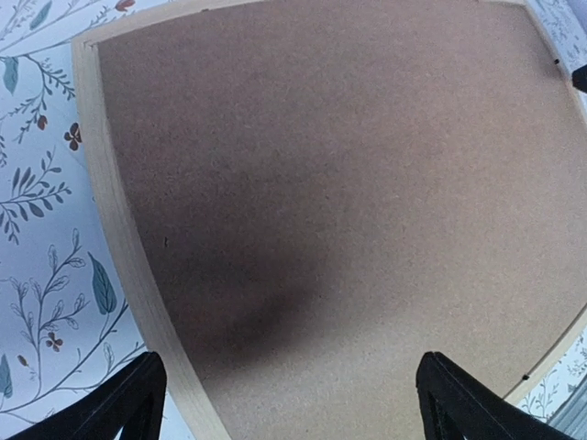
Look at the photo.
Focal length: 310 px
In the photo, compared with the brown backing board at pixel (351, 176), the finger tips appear lower.
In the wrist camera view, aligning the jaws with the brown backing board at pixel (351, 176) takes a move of 3.2 centimeters to the right and 3.6 centimeters up.
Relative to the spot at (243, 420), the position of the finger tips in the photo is higher.
